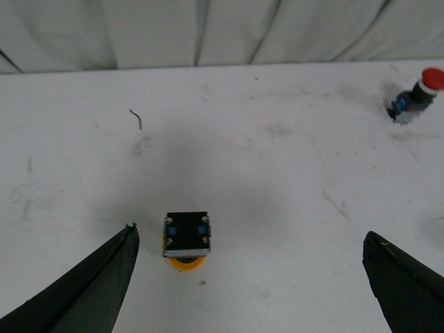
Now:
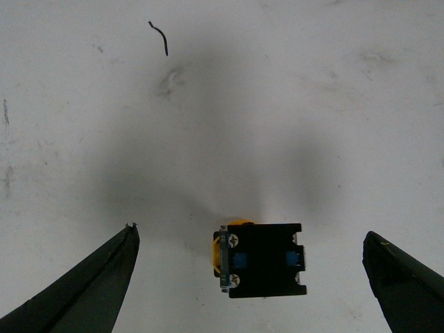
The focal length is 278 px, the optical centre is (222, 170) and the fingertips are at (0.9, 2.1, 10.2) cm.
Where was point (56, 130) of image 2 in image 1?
[63, 176]
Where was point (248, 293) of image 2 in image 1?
[176, 247]
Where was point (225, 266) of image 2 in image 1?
[165, 234]
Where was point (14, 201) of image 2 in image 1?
[29, 222]
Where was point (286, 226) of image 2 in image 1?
[199, 212]
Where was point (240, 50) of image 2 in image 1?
[189, 126]
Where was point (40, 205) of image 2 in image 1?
[48, 224]
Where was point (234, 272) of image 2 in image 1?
[169, 237]
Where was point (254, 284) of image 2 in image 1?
[180, 243]
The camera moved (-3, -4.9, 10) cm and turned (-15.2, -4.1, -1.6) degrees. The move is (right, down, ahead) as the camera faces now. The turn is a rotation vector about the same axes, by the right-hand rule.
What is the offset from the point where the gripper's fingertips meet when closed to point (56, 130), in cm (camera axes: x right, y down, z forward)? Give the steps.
Same point in image 1: (63, 176)
Lens distortion: small
With the camera's turn undone = (63, 176) rotated by (15.2, 4.1, 1.6) degrees = (85, 98)
Parallax in y = 98 - 130 = -32 px
Pixels from centre = 98 - 170 = -72 px
Depth = (focal length · move down - pixels from centre · move ahead) / parallax = (278 · (-4.9) - (-72) · 10) / (-32) = (-1362.2 - (-720)) / (-32) = -642.2 / (-32) = 20.1 cm
Right of the camera ≈ -12.2 cm
Down from the camera ≈ -2.9 cm
Offset = (right, down, depth) - fingertips = (-12.2, -2.9, 20.1) - (0.9, 2.1, 10.2) = (-13.1, -5.0, 9.9) cm
Between the fingers? no
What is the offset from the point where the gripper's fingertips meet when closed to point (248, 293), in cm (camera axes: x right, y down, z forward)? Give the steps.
Same point in image 1: (176, 247)
Lens distortion: small
With the camera's turn undone = (176, 247) rotated by (15.2, 4.1, 1.6) degrees = (197, 170)
Parallax in y = 170 - 293 = -123 px
Pixels from centre = 170 - 170 = 0 px
Depth = (focal length · move down - pixels from centre · move ahead) / parallax = (278 · (-4.9) - 0 · 10) / (-123) = (-1362.2 - 0) / (-123) = -1362.2 / (-123) = 11.1 cm
Right of the camera = (x - centre x) · depth / focal length = (248 - 222) · 11.1 / 278 = 1.0 cm
Down from the camera = (y - centre y) · depth / focal length = (293 - 170) · 11.1 / 278 = 4.9 cm
Offset = (right, down, depth) - fingertips = (1.0, 4.9, 11.1) - (0.9, 2.1, 10.2) = (0.1, 2.8, 0.9) cm
Between the fingers? no
